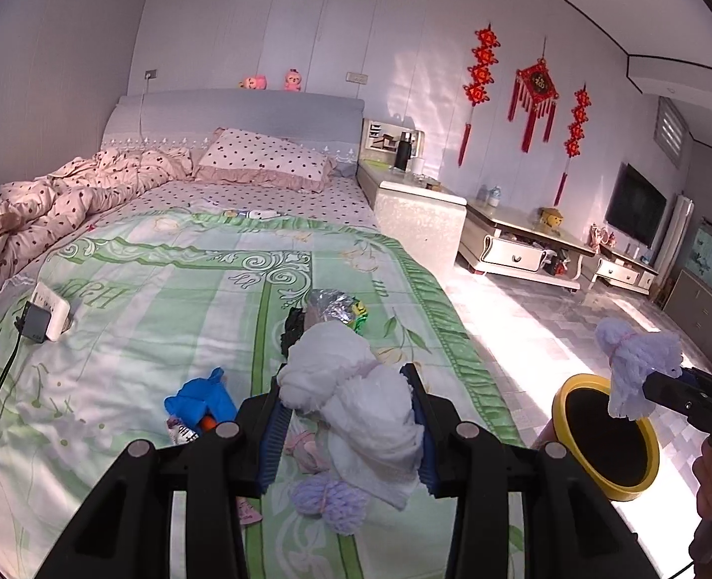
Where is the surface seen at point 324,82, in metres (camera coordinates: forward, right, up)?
(1.933, -0.226, 1.573)

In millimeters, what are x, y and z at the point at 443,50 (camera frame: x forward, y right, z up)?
(1839, 719, 1929)

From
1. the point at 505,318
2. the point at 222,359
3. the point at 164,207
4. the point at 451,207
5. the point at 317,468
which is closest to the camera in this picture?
the point at 317,468

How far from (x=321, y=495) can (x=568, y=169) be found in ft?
11.33

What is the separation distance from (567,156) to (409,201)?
7.811 feet

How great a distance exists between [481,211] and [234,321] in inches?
82.31

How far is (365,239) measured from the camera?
0.84m

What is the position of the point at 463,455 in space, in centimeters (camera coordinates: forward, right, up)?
(7.0, 2.9, -4.4)

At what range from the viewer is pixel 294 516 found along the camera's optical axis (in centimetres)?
22.9

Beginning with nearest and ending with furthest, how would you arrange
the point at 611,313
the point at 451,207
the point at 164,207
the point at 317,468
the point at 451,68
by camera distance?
the point at 317,468, the point at 164,207, the point at 451,207, the point at 451,68, the point at 611,313

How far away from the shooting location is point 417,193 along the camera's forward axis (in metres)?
1.33

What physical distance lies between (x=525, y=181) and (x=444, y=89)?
1.18 meters

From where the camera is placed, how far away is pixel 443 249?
1457 mm

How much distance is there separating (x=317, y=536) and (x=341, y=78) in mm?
2516

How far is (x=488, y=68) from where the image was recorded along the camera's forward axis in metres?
1.92

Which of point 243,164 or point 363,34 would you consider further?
point 363,34

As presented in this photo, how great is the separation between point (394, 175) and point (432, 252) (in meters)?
0.47

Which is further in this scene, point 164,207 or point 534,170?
point 534,170

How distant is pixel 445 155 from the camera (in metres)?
2.33

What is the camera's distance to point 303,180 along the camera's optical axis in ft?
5.04

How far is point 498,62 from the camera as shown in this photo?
188.1 centimetres

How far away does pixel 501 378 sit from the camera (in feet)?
4.00

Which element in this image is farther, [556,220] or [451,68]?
[556,220]
